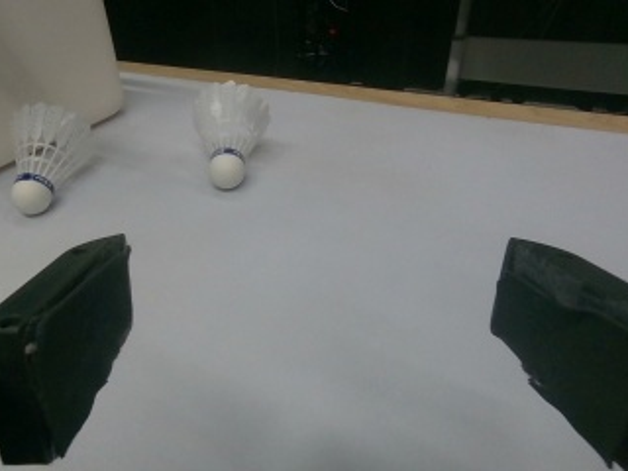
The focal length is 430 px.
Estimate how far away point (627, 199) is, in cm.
27.3
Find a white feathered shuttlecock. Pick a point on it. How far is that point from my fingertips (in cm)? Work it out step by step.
Where the fingertips would meet: at (301, 267), depth ~ 11.2 cm
White feathered shuttlecock: at (230, 108), depth ~ 32.2 cm
Forward = object depth - fingertip depth = 32.2 - 11.2 = 21.0 cm
Right of the fingertips ~ -3.7 cm
Down from the fingertips ~ -10.5 cm
Distance = sqrt(forward**2 + right**2 + down**2) = sqrt(21.0**2 + (-3.7)**2 + (-10.5)**2) = 23.8 cm
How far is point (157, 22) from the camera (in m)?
2.013
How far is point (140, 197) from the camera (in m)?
0.314
